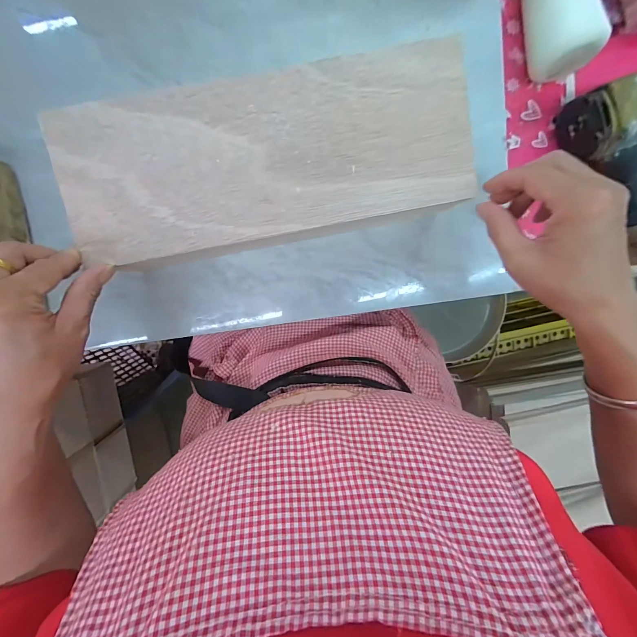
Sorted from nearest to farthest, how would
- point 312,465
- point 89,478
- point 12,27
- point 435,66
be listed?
point 312,465
point 435,66
point 12,27
point 89,478

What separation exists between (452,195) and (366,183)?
0.073 metres

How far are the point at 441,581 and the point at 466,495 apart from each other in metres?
0.042

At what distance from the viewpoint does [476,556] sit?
145 mm

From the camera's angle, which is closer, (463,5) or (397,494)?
(397,494)

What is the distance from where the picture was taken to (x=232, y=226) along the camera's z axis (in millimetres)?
269

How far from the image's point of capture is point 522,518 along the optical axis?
0.161m

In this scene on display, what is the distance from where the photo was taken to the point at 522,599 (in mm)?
133

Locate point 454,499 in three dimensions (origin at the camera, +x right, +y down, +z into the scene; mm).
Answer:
(70, 93, 163)

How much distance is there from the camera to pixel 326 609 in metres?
0.135

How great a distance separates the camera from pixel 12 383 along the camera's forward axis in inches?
8.37

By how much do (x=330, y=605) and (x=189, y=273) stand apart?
0.322 meters

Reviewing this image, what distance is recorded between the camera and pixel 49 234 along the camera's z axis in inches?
14.03

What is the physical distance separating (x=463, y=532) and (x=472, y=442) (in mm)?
56

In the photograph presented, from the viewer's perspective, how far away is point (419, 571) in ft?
0.465

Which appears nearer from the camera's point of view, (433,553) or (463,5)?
(433,553)

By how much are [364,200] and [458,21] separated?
0.792ft

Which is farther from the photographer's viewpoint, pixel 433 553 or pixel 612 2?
pixel 612 2

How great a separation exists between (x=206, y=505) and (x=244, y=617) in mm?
52

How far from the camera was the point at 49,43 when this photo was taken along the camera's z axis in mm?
323

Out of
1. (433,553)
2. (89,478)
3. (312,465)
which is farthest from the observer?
(89,478)

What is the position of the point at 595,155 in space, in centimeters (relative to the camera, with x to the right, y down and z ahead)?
(29.1, -17.2, 33.5)

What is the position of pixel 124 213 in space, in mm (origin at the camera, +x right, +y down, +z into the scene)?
(-159, -86, 262)
